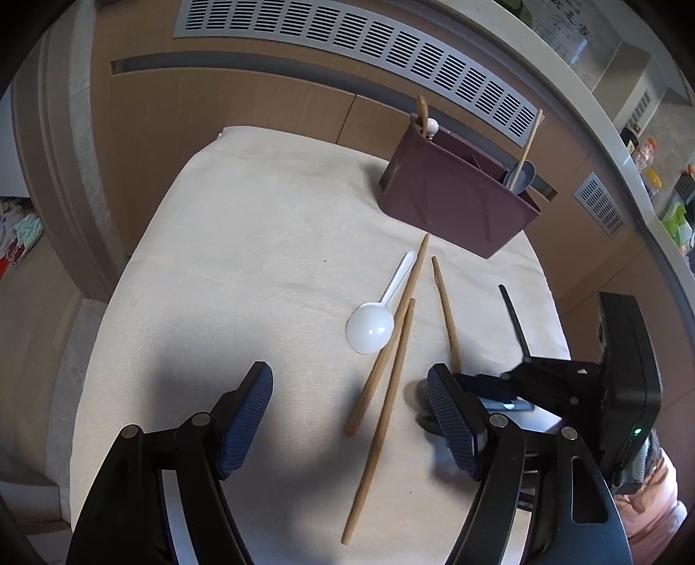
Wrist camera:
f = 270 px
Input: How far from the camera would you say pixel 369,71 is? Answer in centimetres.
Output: 27.4 cm
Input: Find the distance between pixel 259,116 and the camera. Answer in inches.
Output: 12.8 in
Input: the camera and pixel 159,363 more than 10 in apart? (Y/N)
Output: N
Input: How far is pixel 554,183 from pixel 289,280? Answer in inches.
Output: 21.4 in
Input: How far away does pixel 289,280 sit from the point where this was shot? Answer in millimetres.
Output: 207 mm
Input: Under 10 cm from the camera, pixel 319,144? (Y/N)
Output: N
